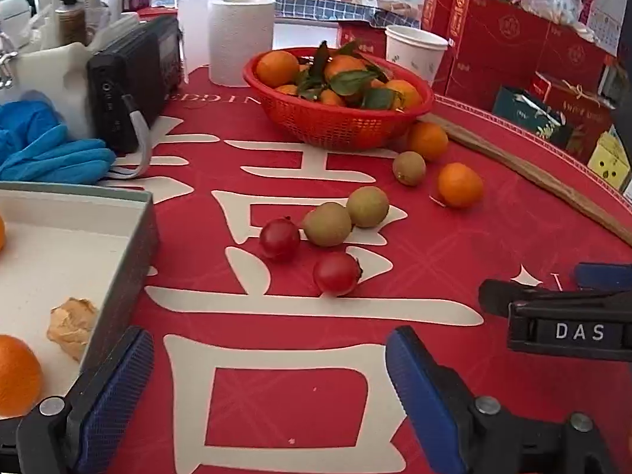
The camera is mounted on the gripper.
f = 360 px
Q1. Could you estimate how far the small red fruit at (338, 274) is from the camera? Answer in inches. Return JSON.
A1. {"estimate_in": 7.1}

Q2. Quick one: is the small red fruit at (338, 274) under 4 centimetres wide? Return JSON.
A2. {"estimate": true}

